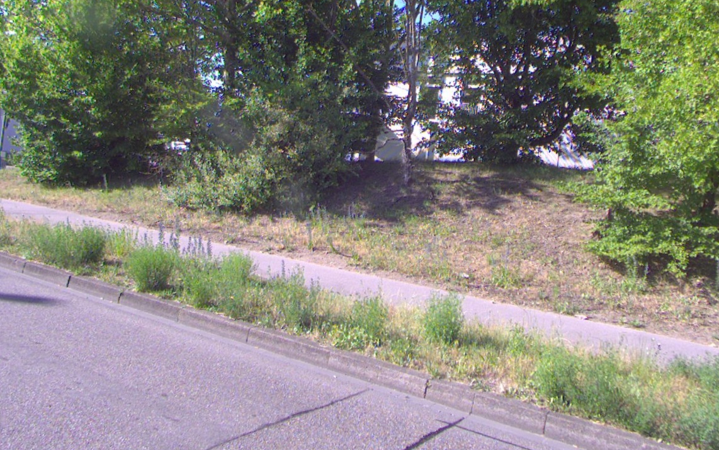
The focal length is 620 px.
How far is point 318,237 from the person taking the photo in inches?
484

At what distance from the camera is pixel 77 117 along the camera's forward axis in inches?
655

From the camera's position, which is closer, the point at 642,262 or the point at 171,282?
the point at 171,282

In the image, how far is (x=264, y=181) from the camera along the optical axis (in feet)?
45.4

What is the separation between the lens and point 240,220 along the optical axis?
13.6m

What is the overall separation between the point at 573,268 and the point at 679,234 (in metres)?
1.67

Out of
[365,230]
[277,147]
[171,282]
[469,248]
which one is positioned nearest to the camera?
[171,282]

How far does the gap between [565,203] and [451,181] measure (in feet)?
9.24

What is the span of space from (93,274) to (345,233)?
5.42 metres

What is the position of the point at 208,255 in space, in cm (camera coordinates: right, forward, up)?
(-228, 943, -44)

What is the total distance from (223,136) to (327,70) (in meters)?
3.42

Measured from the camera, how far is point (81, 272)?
26.4 ft

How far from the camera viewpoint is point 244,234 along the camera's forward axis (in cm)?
1231

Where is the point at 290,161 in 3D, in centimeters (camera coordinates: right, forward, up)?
(-155, 1401, 138)

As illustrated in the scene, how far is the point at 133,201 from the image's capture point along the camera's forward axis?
15.3 meters

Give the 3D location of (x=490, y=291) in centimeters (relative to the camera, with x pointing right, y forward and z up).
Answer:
(202, 966, -99)

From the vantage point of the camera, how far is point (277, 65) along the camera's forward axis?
1608 centimetres

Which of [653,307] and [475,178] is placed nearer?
[653,307]

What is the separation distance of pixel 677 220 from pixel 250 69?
11806 millimetres

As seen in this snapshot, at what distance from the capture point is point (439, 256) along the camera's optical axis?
10464 mm

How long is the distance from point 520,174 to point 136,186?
10.1 meters

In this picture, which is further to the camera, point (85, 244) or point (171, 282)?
point (85, 244)

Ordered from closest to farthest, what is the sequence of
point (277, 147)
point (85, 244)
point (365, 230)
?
point (85, 244) → point (365, 230) → point (277, 147)
